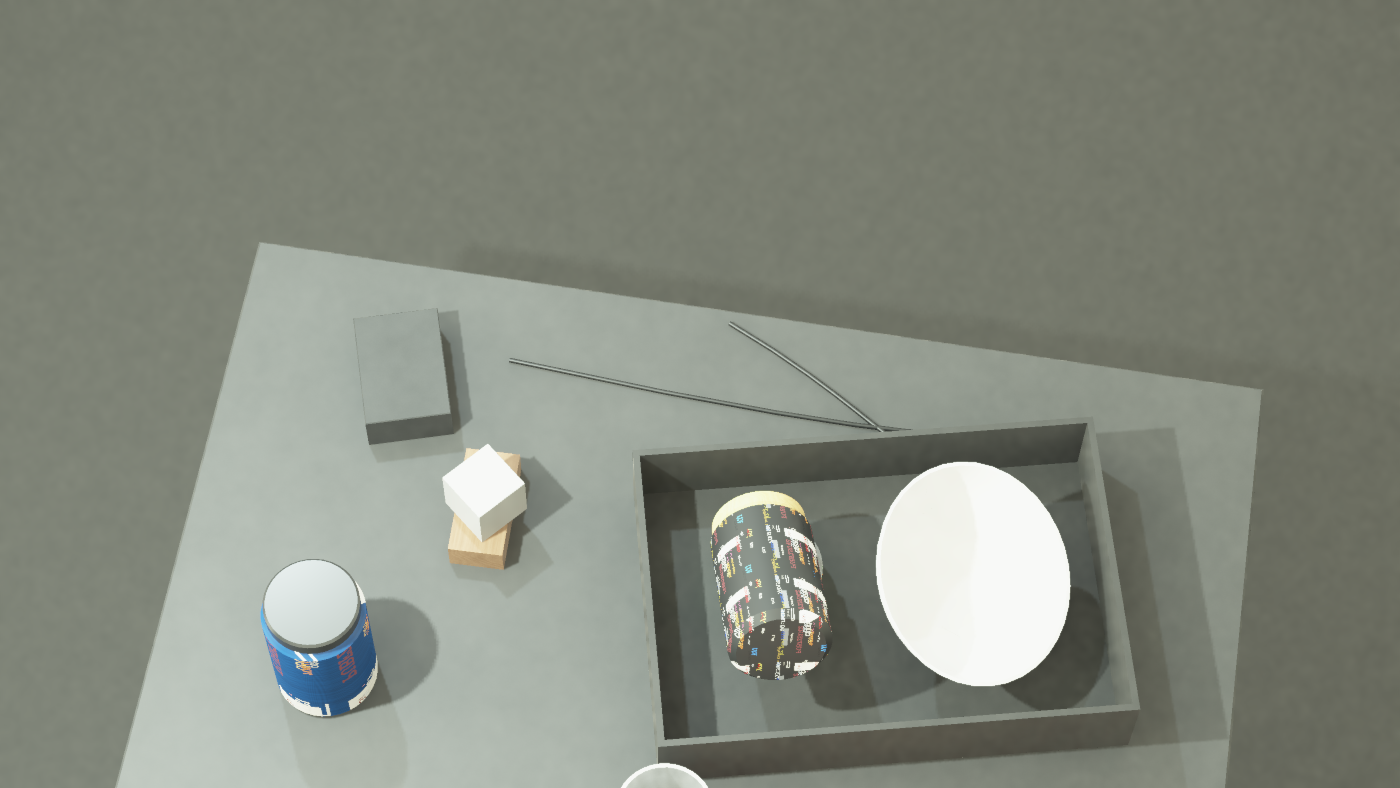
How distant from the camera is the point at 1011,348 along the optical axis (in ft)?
11.669

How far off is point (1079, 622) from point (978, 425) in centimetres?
18.2

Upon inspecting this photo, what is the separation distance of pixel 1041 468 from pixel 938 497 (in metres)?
0.154

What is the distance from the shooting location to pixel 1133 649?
2627 millimetres

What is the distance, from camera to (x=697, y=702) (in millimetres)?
2598

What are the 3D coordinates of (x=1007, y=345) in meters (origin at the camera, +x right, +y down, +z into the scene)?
(0.341, -0.054, 3.558)

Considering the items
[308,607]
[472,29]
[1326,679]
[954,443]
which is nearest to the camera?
[308,607]

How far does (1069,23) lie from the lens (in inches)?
148.02

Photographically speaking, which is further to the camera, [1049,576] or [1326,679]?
[1326,679]

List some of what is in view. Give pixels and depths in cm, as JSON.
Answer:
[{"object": "block", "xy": [485, 493], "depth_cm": 260.3}]

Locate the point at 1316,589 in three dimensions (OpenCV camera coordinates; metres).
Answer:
(0.658, 0.209, 3.424)

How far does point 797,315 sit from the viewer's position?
357.3 cm

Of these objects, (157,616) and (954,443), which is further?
(157,616)

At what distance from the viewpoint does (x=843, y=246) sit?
3.616 meters

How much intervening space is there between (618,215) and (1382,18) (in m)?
0.934

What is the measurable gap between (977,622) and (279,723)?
56.9cm

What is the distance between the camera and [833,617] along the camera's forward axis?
8.642 ft

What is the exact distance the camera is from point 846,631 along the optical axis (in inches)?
103.48
